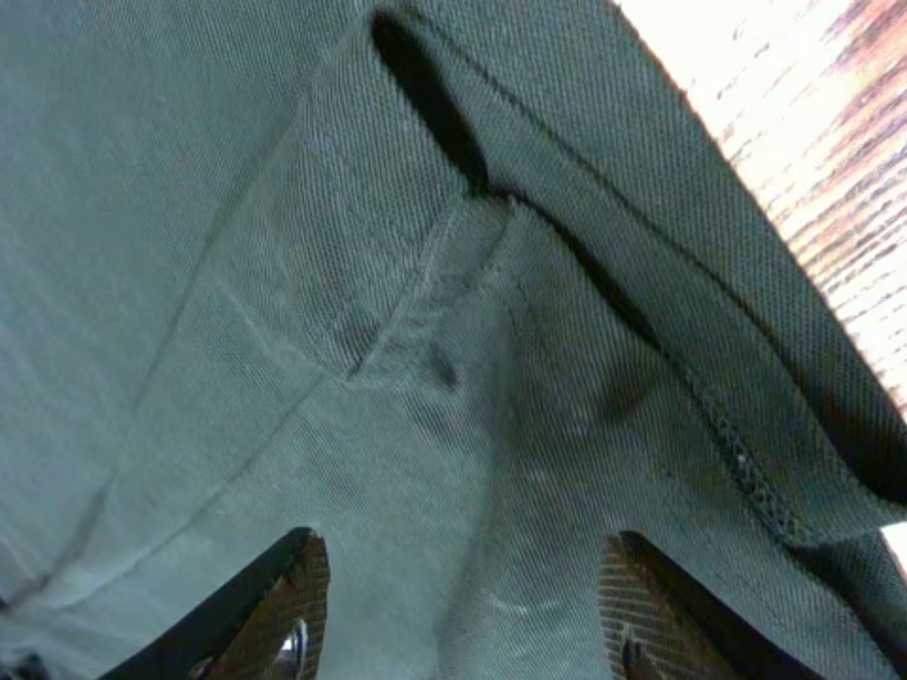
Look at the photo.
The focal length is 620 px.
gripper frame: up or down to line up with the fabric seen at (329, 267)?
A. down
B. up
B. up
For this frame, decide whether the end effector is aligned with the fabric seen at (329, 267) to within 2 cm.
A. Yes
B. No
B. No
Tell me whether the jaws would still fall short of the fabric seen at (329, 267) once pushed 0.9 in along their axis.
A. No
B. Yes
B. Yes
